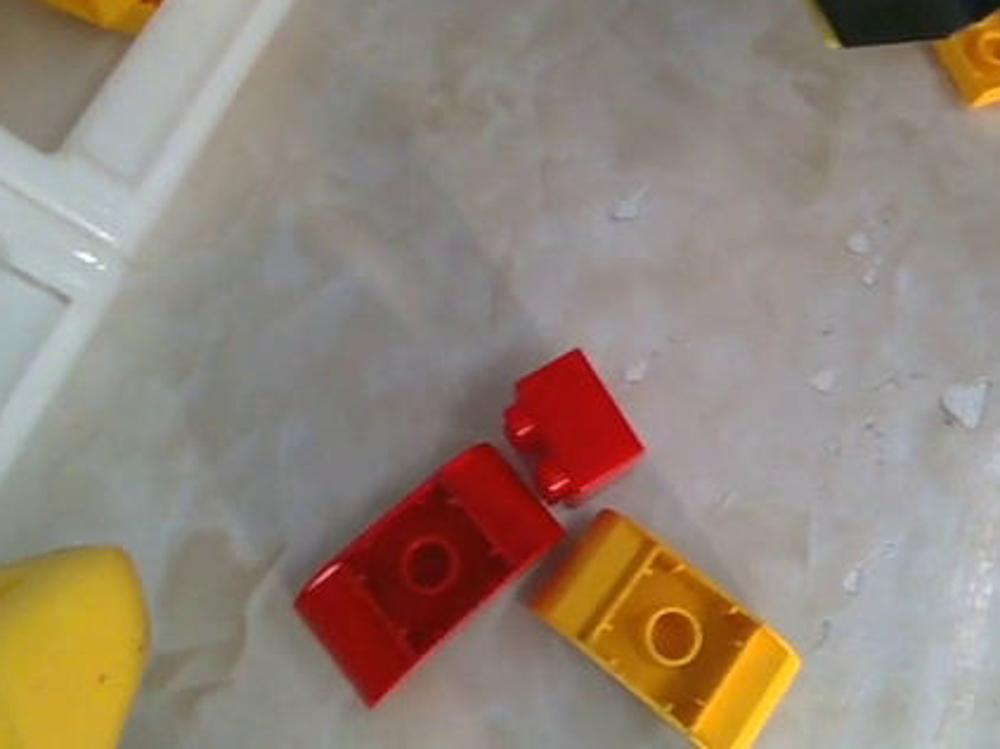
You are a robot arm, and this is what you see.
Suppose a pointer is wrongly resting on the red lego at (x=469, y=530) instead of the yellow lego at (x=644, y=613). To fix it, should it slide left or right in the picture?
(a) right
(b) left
(a)
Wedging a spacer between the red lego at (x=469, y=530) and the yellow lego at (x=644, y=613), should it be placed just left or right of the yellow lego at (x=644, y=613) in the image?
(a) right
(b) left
(b)
